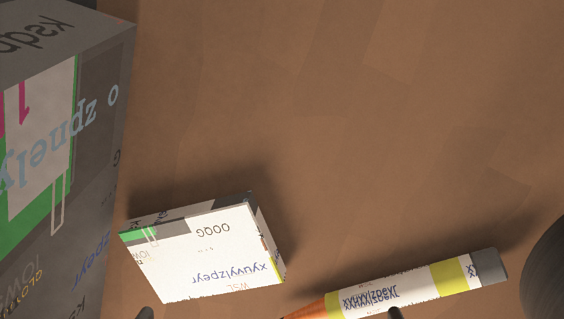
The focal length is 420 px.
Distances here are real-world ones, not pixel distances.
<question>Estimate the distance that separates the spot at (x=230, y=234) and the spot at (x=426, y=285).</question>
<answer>~85 millimeters</answer>
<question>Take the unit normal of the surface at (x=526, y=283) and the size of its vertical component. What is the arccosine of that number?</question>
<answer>~86 deg</answer>
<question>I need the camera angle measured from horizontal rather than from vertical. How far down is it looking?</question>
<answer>~60 deg</answer>
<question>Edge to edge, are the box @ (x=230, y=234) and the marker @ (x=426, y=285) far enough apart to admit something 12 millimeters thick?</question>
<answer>yep</answer>
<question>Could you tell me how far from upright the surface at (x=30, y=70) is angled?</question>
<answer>~0 deg</answer>
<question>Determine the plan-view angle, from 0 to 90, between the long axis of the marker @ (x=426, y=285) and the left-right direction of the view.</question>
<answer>~27 deg</answer>
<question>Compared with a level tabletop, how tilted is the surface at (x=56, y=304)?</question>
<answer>~90 deg</answer>
